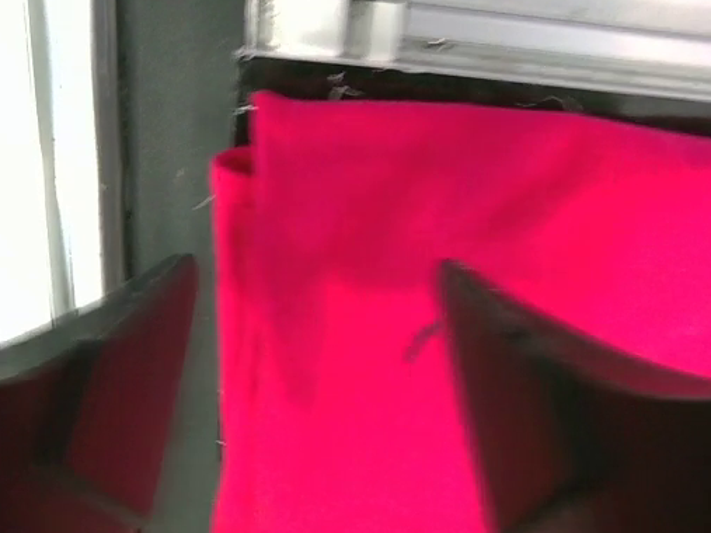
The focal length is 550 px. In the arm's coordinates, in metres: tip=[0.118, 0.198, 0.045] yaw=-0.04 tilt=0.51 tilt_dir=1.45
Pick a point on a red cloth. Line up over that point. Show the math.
Red cloth: at (624, 229)
Spot straight below the gripper: (313, 232)
Error right in the image ≈ 0.105 m
Error up in the image ≈ 0.000 m
Image right, in the arm's axes = (cos(yaw), sin(yaw)) = (cos(-0.04), sin(-0.04)) = (0.999, -0.040)
Image up, in the arm's axes = (-sin(yaw), cos(yaw)) = (0.040, 0.999)
Move = error right × image right + error up × image up = 0.105 × (0.999, -0.040) + 0.000 × (0.040, 0.999) = (0.105, -0.004) m
Goal = tip + move = (0.118, 0.198) + (0.105, -0.004) = (0.223, 0.194) m
Length of the move = √(0.105² + (-0.004)²) = 0.105 m
Lined up before moving (within 0.02 m)? 0.105 ≥ 0.02, so no
